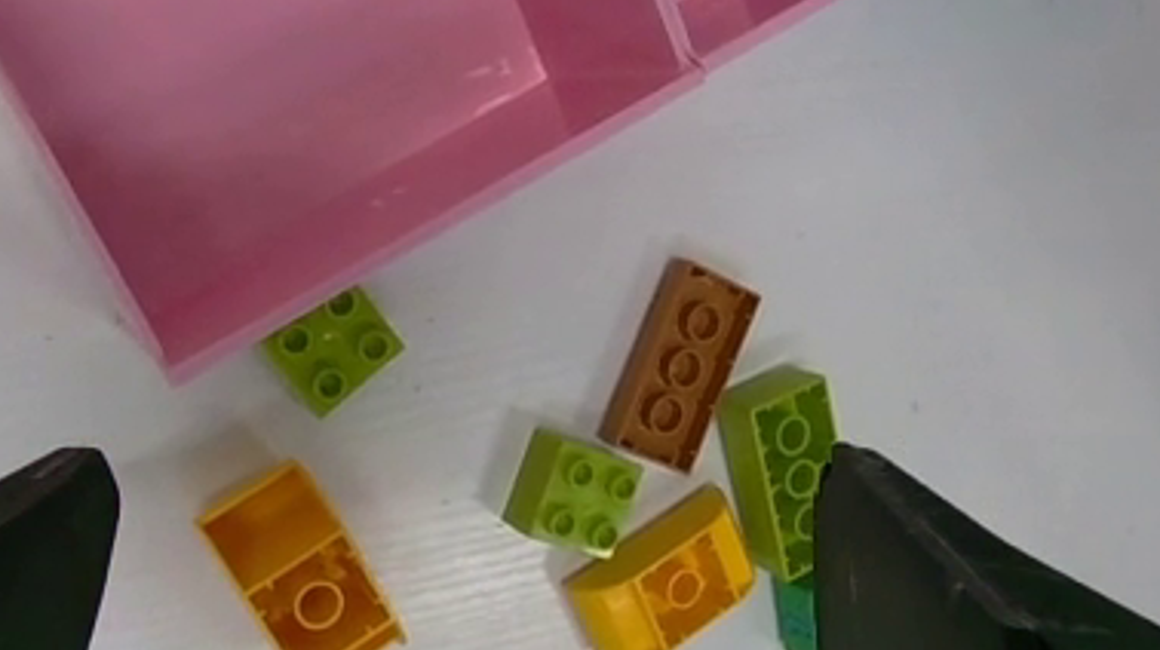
- To have a horizontal scan of the image reach the brown lego at (x=692, y=335) only after the lime green lego at (x=345, y=338), should it begin at the left or right edge?
- Left.
- If a robot mixed up left and right and fetched what it thought was the right one of the orange-yellow lego at (x=274, y=535) and the brown lego at (x=692, y=335) in this image, which would it bring, the brown lego at (x=692, y=335) or the orange-yellow lego at (x=274, y=535)?
- The orange-yellow lego.
- Suppose two grippers wait at opposite side edges of the image. Which one, left or right, has the longer reach to the lime green lego at (x=345, y=338)?
- Right.
- Which direction, right or left, would you tug the orange-yellow lego at (x=274, y=535) to get it nearer the middle of the image?
- Right.
